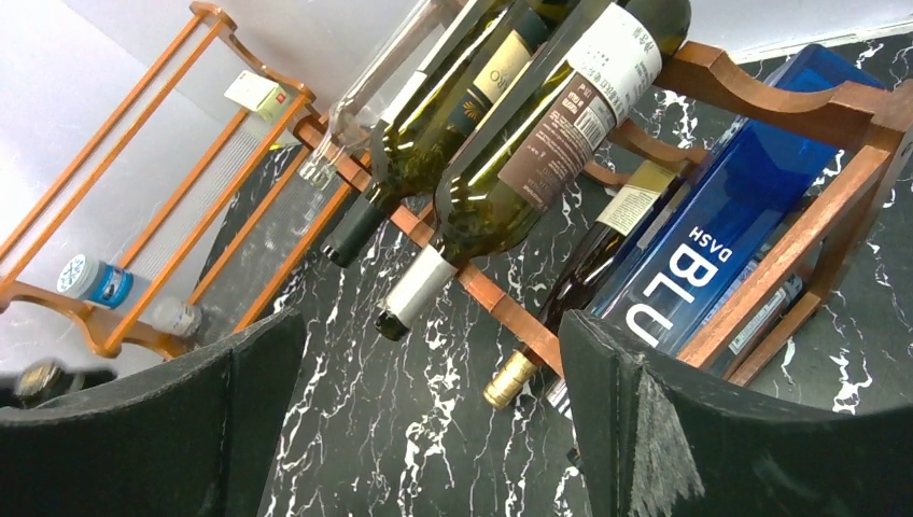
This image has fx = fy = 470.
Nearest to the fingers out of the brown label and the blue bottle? brown label
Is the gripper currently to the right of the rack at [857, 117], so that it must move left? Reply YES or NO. NO
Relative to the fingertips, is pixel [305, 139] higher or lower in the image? higher
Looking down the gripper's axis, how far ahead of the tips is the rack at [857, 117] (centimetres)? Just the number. 12.5
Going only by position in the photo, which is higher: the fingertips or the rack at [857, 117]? the rack at [857, 117]
